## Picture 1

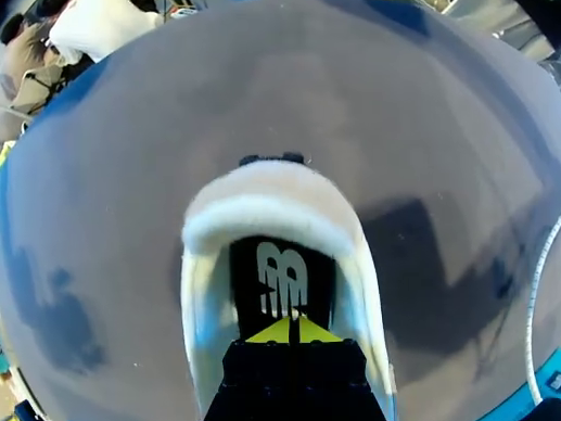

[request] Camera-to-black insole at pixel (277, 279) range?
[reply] 0.114 m.
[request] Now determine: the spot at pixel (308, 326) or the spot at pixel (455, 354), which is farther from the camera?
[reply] The spot at pixel (455, 354).
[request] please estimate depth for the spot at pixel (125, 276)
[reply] 0.173 m.
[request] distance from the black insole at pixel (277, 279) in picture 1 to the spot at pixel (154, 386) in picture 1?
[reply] 0.208 m.
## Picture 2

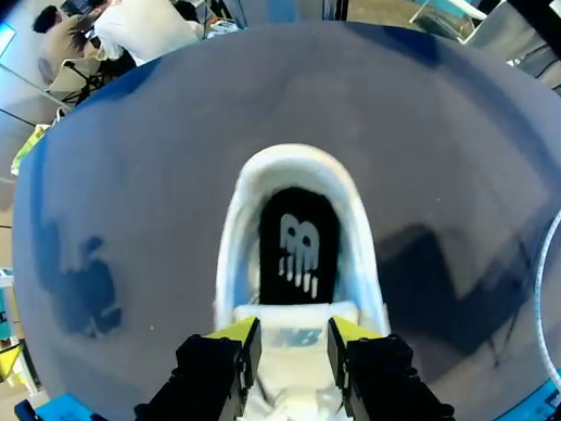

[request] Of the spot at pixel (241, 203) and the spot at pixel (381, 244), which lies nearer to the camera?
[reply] The spot at pixel (241, 203).
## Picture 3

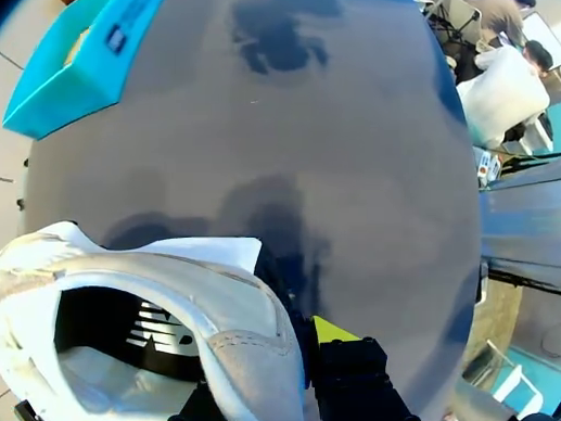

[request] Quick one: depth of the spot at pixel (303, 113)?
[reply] 0.302 m.
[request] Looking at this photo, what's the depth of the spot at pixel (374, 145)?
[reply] 0.303 m.
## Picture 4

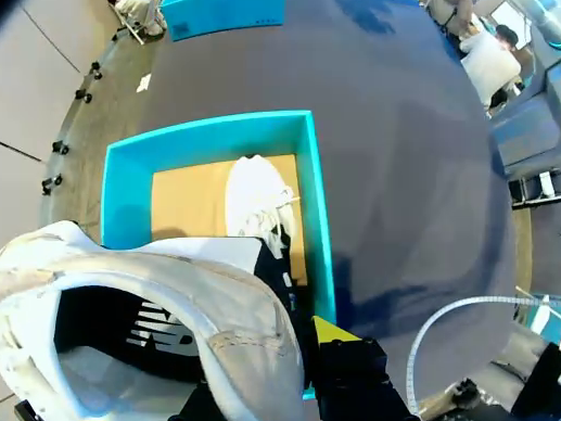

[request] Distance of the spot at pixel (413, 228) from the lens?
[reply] 0.401 m.
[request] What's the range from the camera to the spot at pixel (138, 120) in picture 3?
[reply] 0.294 m.
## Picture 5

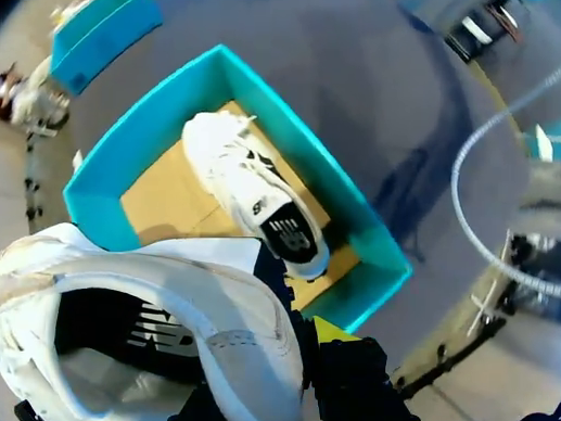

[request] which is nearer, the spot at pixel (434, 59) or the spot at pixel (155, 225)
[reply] The spot at pixel (155, 225).
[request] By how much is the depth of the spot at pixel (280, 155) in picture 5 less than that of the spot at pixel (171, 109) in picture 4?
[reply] 0.064 m.
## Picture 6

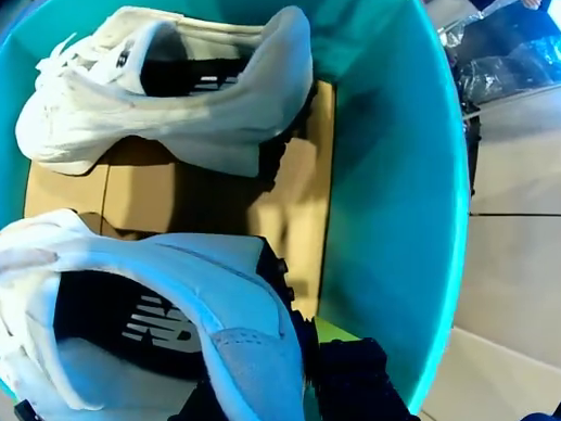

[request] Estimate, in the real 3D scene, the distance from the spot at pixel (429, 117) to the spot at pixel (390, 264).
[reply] 0.081 m.
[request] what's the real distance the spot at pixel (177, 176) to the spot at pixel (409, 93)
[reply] 0.183 m.
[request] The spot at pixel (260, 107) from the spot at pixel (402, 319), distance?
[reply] 0.129 m.
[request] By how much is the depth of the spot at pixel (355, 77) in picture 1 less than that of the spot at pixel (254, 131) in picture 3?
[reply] 0.122 m.
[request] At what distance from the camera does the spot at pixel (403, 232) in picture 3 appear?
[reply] 0.295 m.
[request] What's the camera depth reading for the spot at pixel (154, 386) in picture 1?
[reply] 0.163 m.
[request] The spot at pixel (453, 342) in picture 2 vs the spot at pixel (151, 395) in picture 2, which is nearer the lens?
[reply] The spot at pixel (453, 342) in picture 2.
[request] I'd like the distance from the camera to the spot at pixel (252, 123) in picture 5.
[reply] 0.369 m.
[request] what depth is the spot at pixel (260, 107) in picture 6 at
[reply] 0.109 m.
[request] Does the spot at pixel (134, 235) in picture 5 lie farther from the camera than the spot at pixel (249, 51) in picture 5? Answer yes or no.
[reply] No.
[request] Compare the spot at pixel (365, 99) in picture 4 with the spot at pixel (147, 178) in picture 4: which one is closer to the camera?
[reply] The spot at pixel (147, 178) in picture 4.
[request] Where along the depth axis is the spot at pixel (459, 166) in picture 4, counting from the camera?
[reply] 0.430 m.
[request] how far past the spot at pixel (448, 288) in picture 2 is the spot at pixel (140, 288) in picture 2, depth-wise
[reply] 0.044 m.
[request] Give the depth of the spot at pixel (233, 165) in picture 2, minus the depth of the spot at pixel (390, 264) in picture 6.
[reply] 0.111 m.
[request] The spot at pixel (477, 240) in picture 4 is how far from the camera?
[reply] 0.403 m.
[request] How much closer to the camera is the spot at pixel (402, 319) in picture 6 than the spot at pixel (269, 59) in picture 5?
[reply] 0.296 m.
